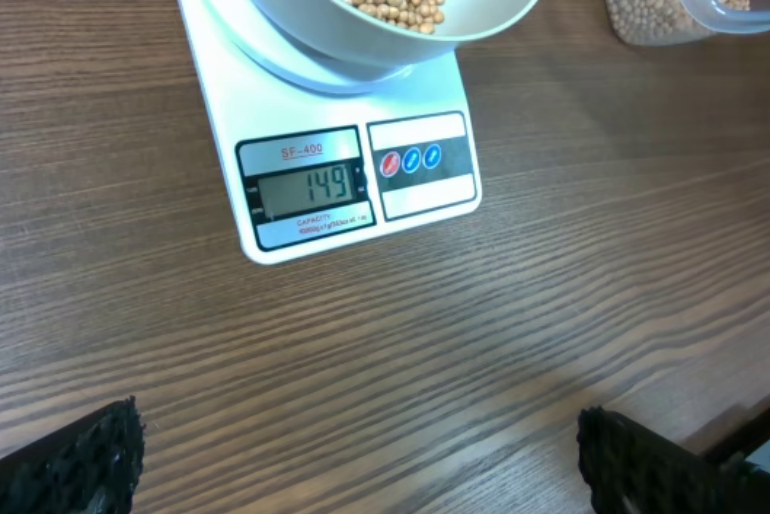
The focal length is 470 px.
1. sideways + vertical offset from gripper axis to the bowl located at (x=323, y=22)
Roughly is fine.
left 2 centimeters, up 8 centimeters
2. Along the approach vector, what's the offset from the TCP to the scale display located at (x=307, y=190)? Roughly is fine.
17 centimeters
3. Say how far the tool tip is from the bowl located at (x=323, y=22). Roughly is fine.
16 centimeters
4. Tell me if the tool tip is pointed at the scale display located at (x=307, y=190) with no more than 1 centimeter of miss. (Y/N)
N
